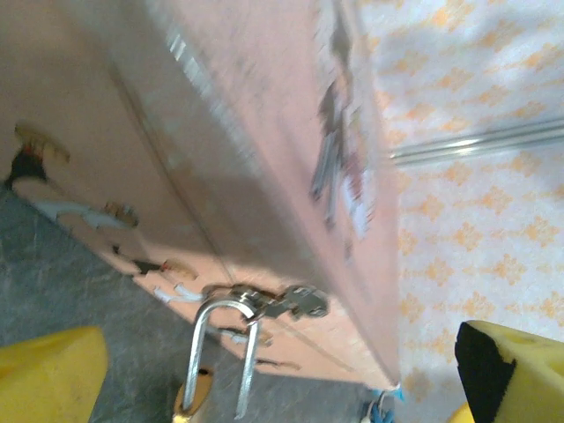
does pixel x=240, y=355 sit closer to the lens than pixel x=89, y=139 does
True or false?
=> false
does pixel x=271, y=271 sit closer to the lens than pixel x=43, y=360 does
True or false?
=> false
does pixel x=560, y=101 sit closer to the lens than the hasp at pixel x=291, y=302 does
True or false?
=> false
does pixel x=142, y=219 sit closer to the lens than pixel x=447, y=221 does
True or false?
=> true
Pixel x=142, y=219 is how far from the hasp at pixel x=291, y=302 (centimetres)?
=> 5.7 cm
How far is pixel x=43, y=360 to pixel x=447, y=221 (centimetres)?
=> 77.3 cm
